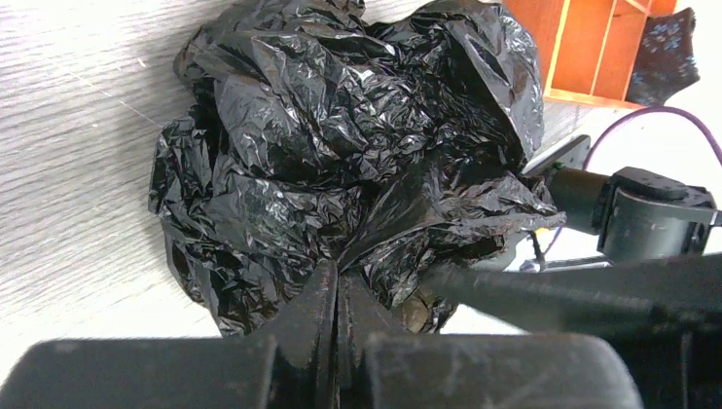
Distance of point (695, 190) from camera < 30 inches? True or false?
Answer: True.
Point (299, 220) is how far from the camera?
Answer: It's roughly 6.3 inches from the lens.
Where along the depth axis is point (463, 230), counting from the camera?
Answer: 6.2 inches, roughly.
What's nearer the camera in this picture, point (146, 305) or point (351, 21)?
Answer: Looks like point (351, 21).
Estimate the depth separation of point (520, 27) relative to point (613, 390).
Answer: Point (520, 27) is farther by 6.0 inches.
